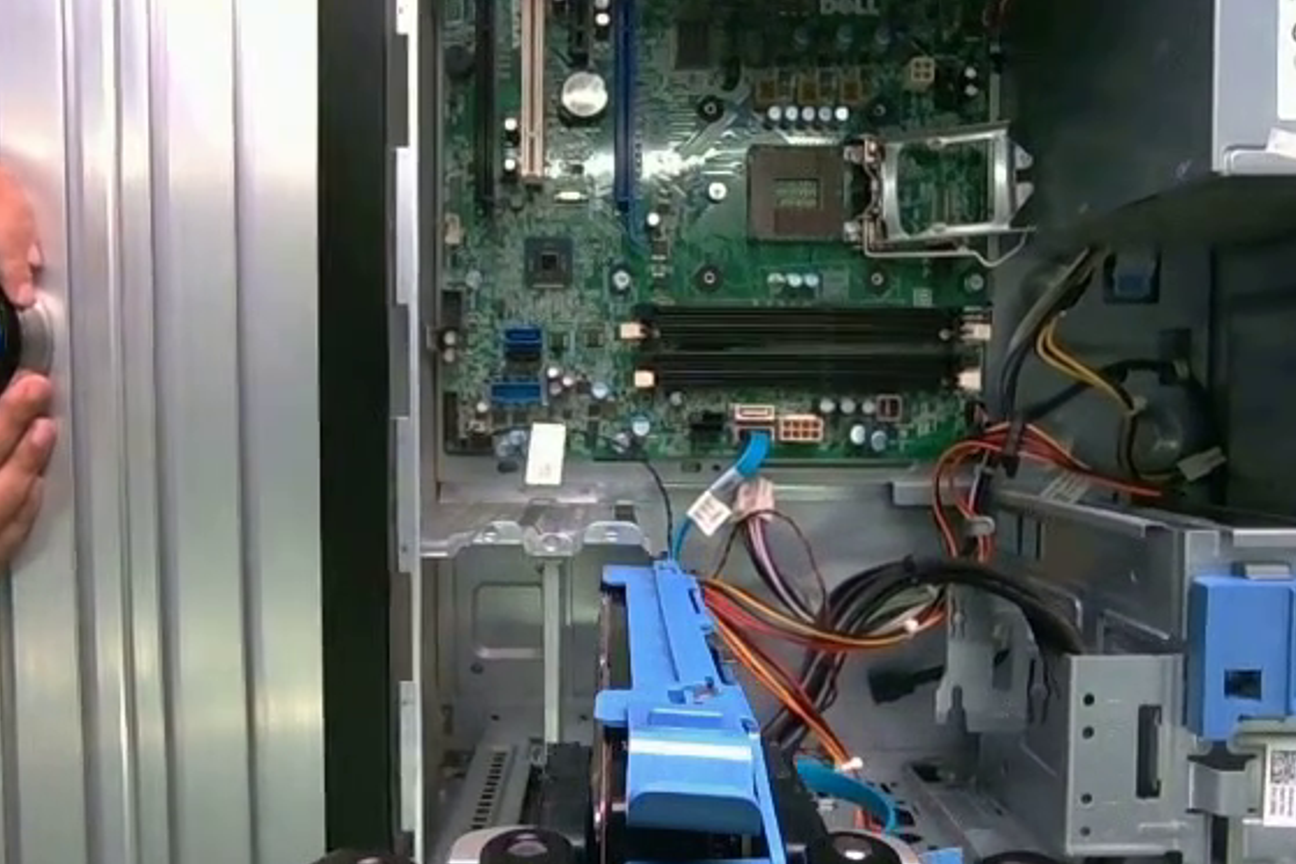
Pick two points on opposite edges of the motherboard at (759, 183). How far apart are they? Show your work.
Real size: about 24.1 cm
Edge pixels: (444, 181), (994, 185)
Apparent size = sqrt((994 - 444)^2 + (185 - 181)^2) = 550 px
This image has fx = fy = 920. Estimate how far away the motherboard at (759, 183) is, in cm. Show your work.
Distance from the camera = focal length * real size / apparent size = 920 * 24.1 / 550 = 40.3 cm
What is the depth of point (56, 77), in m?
0.421
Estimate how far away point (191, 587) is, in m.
0.430
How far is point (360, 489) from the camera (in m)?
0.255
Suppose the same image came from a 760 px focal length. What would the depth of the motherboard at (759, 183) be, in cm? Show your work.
Distance from the camera = focal length * real size / apparent size = 760 * 24.1 / 550 = 33.3 cm
